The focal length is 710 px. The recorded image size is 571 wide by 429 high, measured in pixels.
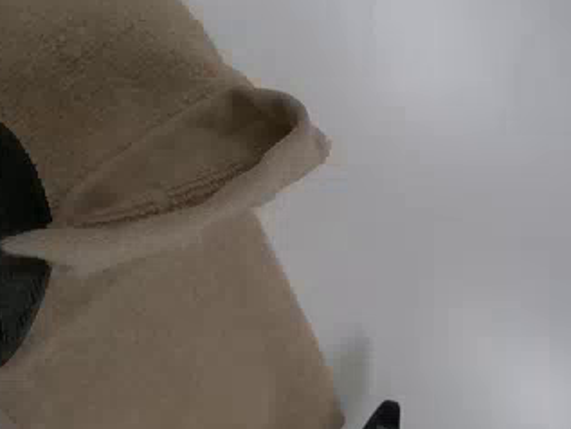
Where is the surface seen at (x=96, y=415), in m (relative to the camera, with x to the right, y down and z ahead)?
(-0.101, 0.108, 0.374)

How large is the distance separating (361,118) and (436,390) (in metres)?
0.259

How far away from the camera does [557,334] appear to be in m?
0.648

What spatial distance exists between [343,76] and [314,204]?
7.7 cm

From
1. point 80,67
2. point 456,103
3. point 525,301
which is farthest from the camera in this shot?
point 525,301

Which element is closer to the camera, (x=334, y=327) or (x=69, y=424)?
(x=69, y=424)

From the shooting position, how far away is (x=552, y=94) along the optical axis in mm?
520

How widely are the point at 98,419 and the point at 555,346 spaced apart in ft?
1.475

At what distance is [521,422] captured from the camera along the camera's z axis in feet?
2.192

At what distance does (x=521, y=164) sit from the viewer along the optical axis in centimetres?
52.8

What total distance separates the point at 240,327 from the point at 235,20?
0.168 metres

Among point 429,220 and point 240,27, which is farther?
point 429,220

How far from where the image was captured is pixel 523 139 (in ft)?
1.701

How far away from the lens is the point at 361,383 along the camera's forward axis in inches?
20.00

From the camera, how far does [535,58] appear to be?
19.54 inches

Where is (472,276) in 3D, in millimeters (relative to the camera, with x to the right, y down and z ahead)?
(144, 48, 542)

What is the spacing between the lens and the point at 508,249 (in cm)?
55.6

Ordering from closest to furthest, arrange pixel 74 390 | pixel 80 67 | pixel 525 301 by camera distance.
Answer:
pixel 80 67 < pixel 74 390 < pixel 525 301

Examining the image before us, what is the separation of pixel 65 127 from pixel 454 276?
1.070 ft

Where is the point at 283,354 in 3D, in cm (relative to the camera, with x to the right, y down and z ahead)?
(-0.1, 8.6, 43.2)

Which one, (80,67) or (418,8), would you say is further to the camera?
(418,8)

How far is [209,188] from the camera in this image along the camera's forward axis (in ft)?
1.125

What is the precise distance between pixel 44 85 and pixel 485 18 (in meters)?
0.288
